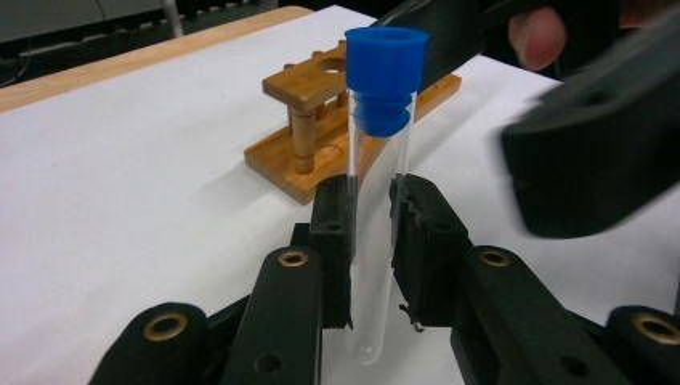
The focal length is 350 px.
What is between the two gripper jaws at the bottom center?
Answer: It is a clear test tube with a stopper.
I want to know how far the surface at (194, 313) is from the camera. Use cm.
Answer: 6.1
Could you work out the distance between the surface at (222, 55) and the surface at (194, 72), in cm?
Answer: 5.0
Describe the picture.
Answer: A black gripper holds a clear test tube with a blue cap over a white surface, with a wooden rack behind it and part of another black device and a person's finger at the right.
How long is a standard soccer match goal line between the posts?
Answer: A standard soccer goal is 7.32 meters wide between the posts.
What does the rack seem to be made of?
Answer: The rack seems to be made of wood.
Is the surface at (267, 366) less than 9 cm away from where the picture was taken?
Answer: yes
